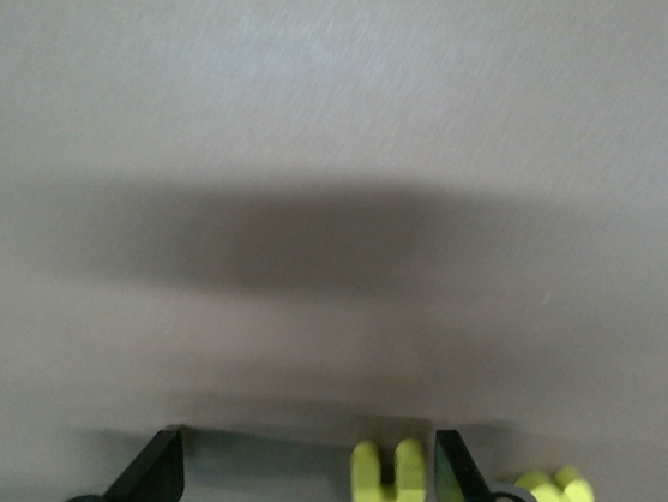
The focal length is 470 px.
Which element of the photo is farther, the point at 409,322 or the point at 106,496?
the point at 409,322

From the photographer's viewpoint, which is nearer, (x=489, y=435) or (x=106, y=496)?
(x=106, y=496)

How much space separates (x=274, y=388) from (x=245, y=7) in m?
0.106

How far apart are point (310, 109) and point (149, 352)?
85mm

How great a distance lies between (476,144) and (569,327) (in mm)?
63

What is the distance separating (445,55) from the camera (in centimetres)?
12.3

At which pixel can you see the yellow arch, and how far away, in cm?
(389, 479), 15.0 cm

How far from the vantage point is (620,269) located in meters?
0.136

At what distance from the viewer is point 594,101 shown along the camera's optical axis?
4.96 inches

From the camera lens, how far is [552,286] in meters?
0.137

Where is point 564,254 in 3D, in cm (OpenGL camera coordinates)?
(6.7, -0.1, -13.5)

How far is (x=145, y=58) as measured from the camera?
4.78 inches

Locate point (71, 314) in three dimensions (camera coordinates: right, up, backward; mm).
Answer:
(-77, -19, -136)

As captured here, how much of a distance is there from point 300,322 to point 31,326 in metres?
0.079

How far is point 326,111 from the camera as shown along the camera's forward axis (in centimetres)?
12.5

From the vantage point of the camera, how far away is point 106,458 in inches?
5.76

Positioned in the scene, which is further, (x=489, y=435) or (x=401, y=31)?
(x=489, y=435)

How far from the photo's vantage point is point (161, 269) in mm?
133
